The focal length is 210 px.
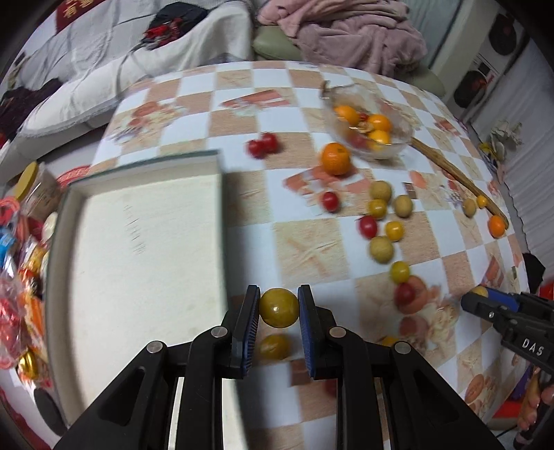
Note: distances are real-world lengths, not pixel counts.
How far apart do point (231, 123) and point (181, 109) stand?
9.8cm

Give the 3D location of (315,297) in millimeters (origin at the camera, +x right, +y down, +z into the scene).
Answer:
(32, 53, 180)

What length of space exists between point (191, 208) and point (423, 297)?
0.26 meters

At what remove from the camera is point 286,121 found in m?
0.26

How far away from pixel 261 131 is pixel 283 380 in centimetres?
27.5

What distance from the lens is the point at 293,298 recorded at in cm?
11.3

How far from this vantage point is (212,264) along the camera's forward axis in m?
0.18

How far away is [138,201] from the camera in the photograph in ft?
0.63

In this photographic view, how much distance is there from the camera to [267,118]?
26.0cm

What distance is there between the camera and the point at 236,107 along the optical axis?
0.871 feet

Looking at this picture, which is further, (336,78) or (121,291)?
(336,78)

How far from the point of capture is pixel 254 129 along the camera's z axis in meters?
0.25

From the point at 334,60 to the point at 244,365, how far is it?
2.960 ft

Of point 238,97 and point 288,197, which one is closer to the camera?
point 288,197

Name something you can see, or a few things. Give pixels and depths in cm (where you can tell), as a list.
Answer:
- glass bowl (398,149)
- yellow tomato (279,308): 10.8 cm
- worktop (312,249): 19.6 cm

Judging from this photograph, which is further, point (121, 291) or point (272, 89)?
point (272, 89)

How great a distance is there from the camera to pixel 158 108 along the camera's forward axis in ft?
0.85

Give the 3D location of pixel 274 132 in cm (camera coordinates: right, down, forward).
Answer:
(-0.6, -13.4, 25.0)
